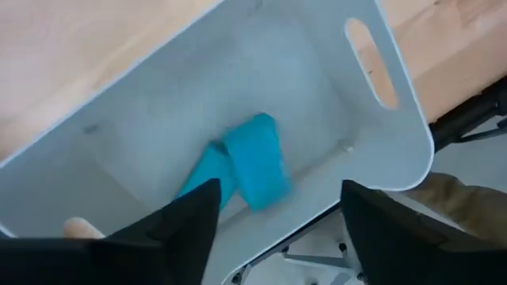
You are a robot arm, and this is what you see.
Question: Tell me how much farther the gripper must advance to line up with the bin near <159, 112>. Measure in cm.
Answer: 9.1

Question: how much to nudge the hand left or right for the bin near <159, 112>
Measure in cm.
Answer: left: 8.2

